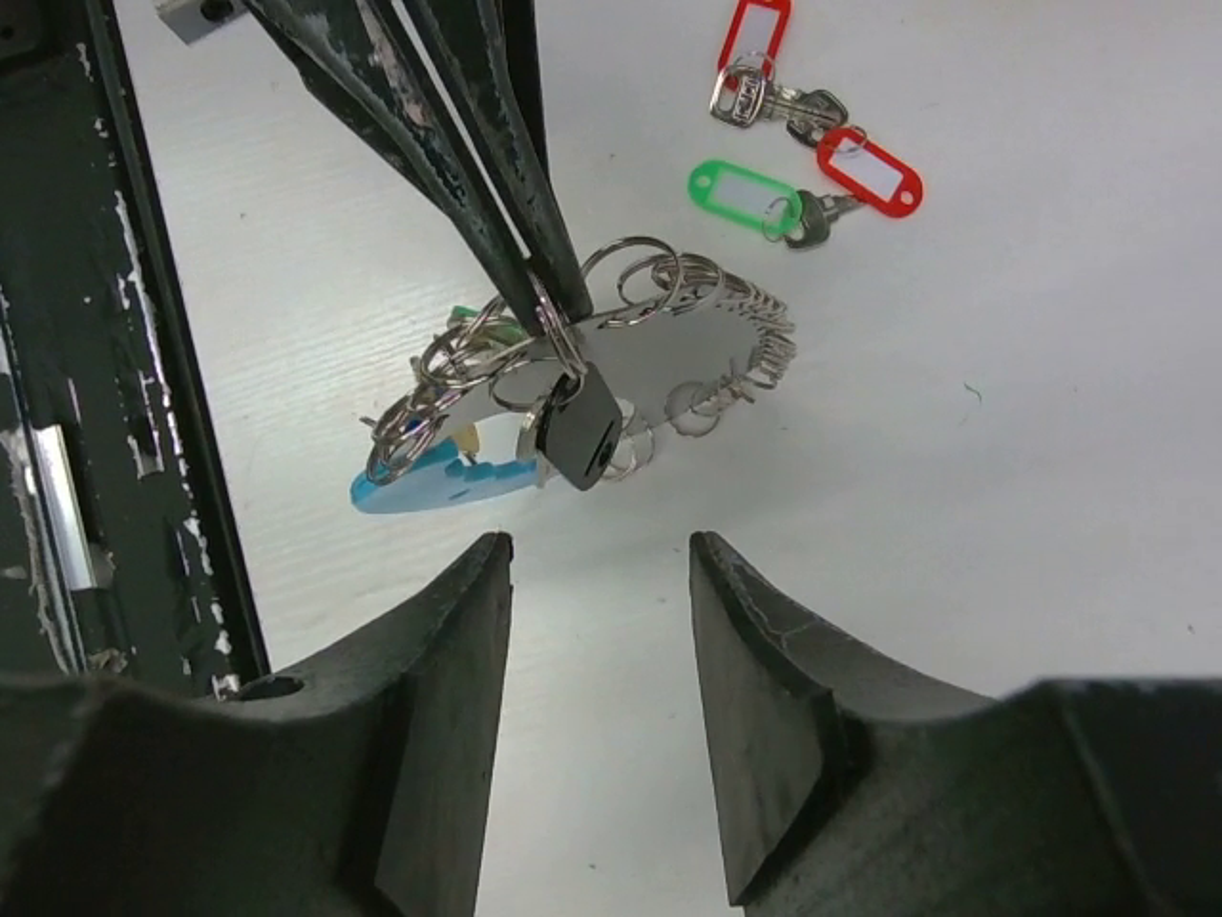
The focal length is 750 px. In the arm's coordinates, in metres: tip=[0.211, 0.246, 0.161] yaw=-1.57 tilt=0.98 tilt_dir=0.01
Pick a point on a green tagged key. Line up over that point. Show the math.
Green tagged key: pixel (757, 201)
Spot straight below the gripper: (610, 536)
Gap right in the picture ≈ 0.061 m
Gap up in the picture ≈ 0.138 m
Picture right, in the arm's axes = (cos(yaw), sin(yaw)) = (cos(-1.57), sin(-1.57)) = (0.001, -1.000)
Picture up, in the arm's axes = (-sin(yaw), cos(yaw)) = (1.000, 0.001)
Move = gap right * picture right + gap up * picture up = 0.061 * (0.001, -1.000) + 0.138 * (1.000, 0.001) = (0.138, -0.061) m
Target = tip + move = (0.211, 0.246) + (0.138, -0.061) = (0.349, 0.185) m
Length of the move = sqrt(0.138^2 + (-0.061)^2) = 0.151 m
Lined up before moving (within 0.02 m)? 0.151 >= 0.02, so no
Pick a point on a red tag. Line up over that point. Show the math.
Red tag: pixel (850, 157)
Spot straight below the gripper: (610, 536)
Gap right in the picture ≈ 0.100 m
Gap up in the picture ≈ 0.156 m
Picture right, in the arm's axes = (cos(yaw), sin(yaw)) = (cos(-1.57), sin(-1.57)) = (0.001, -1.000)
Picture up, in the arm's axes = (-sin(yaw), cos(yaw)) = (1.000, 0.001)
Move = gap right * picture right + gap up * picture up = 0.100 * (0.001, -1.000) + 0.156 * (1.000, 0.001) = (0.156, -0.100) m
Target = tip + move = (0.211, 0.246) + (0.156, -0.100) = (0.367, 0.146) m
Length of the move = sqrt(0.156^2 + (-0.100)^2) = 0.185 m
Lined up before moving (within 0.02 m)? 0.185 >= 0.02, so no
